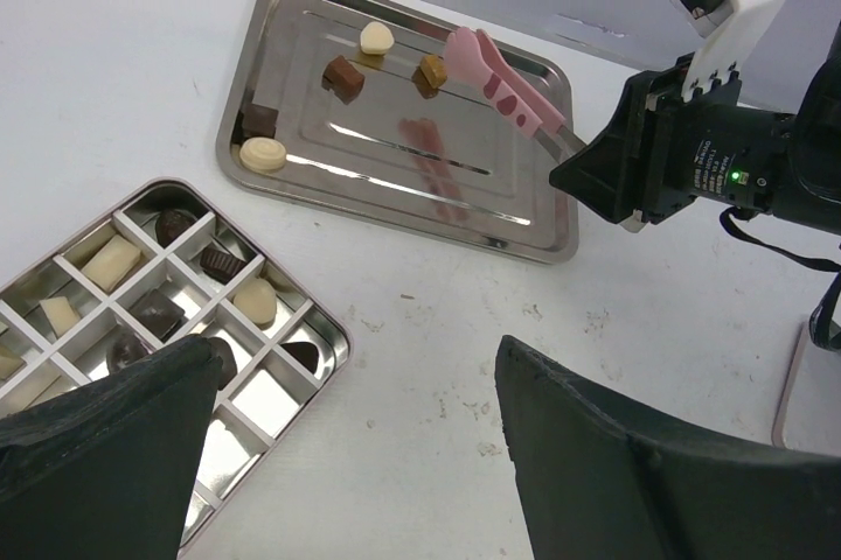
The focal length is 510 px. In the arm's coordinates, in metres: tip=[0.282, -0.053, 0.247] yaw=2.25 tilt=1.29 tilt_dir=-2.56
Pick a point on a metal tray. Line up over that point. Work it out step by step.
Metal tray: pixel (273, 387)
Spot straight below the gripper: (261, 428)
Error right in the image ≈ 0.006 m
Error up in the image ≈ 0.028 m
Image right, in the arm's axes = (cos(yaw), sin(yaw)) = (cos(2.25), sin(2.25)) = (-0.628, 0.778)
Image up, in the arm's axes = (-sin(yaw), cos(yaw)) = (-0.778, -0.628)
Move = error right · image right + error up · image up = 0.006 · (-0.628, 0.778) + 0.028 · (-0.778, -0.628) = (-0.026, -0.013) m
New position = tip + move = (0.282, -0.053) + (-0.026, -0.013) = (0.256, -0.066) m
Length of the move = √((-0.026)² + (-0.013)²) = 0.029 m
Lined up before moving (within 0.02 m)? 0.029 ≥ 0.02, so no
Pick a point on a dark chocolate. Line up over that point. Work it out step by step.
Dark chocolate: pixel (173, 222)
Spot straight below the gripper: (261, 428)
Error right in the image ≈ -0.076 m
Error up in the image ≈ 0.135 m
Image right, in the arm's axes = (cos(yaw), sin(yaw)) = (cos(2.25), sin(2.25)) = (-0.628, 0.778)
Image up, in the arm's axes = (-sin(yaw), cos(yaw)) = (-0.778, -0.628)
Move = error right · image right + error up · image up = -0.076 · (-0.628, 0.778) + 0.135 · (-0.778, -0.628) = (-0.057, -0.144) m
New position = tip + move = (0.282, -0.053) + (-0.057, -0.144) = (0.225, -0.197) m
Length of the move = √((-0.057)² + (-0.144)²) = 0.155 m
Lined up before moving (within 0.02 m)? 0.155 ≥ 0.02, so no
